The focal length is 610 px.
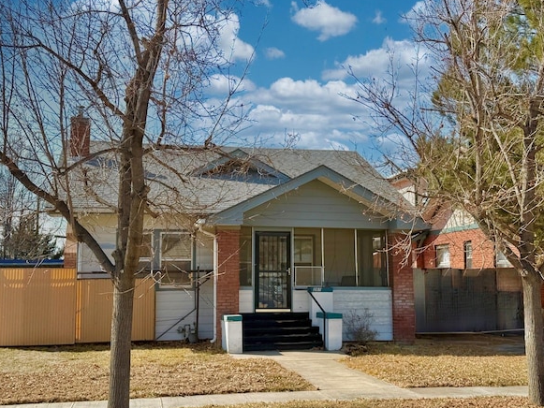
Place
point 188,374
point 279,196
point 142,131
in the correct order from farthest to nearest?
point 279,196, point 188,374, point 142,131

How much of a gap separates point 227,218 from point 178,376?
17.0 ft

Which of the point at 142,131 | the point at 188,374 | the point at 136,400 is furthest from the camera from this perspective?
the point at 188,374

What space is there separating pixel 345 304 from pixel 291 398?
299 inches

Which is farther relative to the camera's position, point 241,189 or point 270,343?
point 241,189

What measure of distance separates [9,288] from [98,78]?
32.6 ft

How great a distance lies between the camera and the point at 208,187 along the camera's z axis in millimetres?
15549

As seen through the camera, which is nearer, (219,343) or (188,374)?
(188,374)

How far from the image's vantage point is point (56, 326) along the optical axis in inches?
605

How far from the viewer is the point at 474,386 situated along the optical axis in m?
10.3

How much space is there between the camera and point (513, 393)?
9.70 metres

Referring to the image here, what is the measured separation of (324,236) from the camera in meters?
17.1

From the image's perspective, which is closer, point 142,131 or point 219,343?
point 142,131

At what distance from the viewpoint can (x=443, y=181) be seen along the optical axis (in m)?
11.0

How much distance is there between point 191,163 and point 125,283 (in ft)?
6.53

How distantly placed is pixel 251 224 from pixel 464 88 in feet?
28.7

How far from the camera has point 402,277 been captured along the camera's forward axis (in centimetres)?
1688

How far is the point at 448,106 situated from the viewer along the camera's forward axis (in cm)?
964

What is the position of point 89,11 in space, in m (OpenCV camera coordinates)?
(-2.13, -2.24, 7.15)

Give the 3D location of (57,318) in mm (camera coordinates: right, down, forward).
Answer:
(-5401, 2891, 15379)

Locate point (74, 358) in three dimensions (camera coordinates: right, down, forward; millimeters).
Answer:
(-4241, 3328, 13090)

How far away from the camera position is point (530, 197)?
8801mm

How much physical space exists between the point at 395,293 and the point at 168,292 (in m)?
6.26
